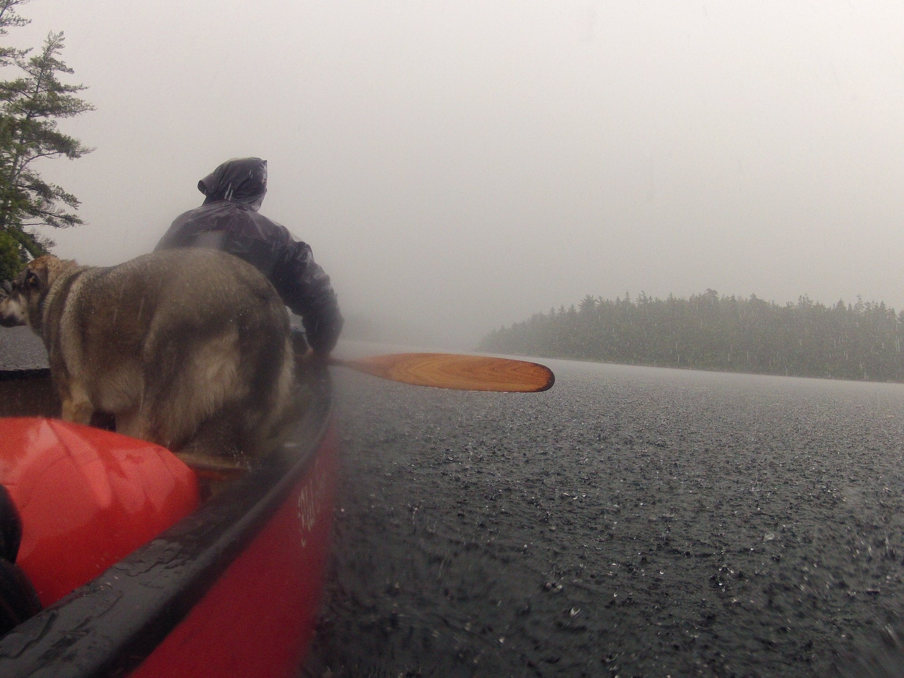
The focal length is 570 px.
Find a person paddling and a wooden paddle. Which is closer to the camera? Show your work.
Person paddling: pixel (260, 246), depth ~ 176.4 cm
Wooden paddle: pixel (455, 371), depth ~ 218.9 cm
Depths: 176.4 < 218.9
Closer: person paddling
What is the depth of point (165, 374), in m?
1.26
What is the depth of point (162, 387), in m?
1.27
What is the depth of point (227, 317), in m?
1.31
